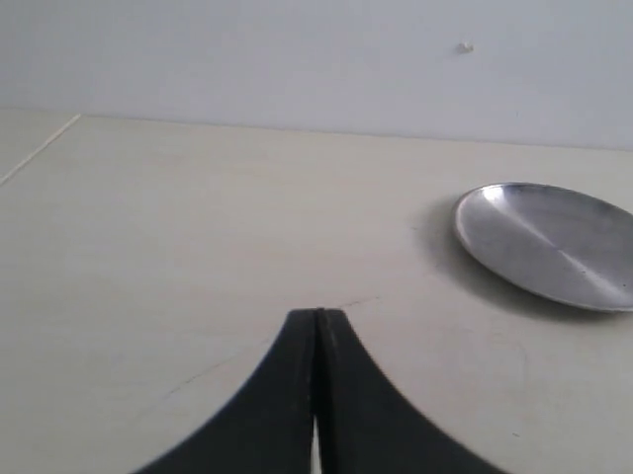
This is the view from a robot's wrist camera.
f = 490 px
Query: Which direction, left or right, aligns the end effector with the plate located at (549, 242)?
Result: right
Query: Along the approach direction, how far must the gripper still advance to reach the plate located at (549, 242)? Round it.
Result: 13 inches
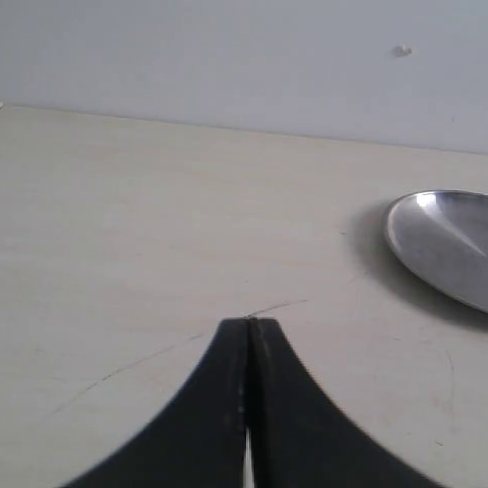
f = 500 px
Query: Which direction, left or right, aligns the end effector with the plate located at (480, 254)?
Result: right
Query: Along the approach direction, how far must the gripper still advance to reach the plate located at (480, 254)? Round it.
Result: 13 inches
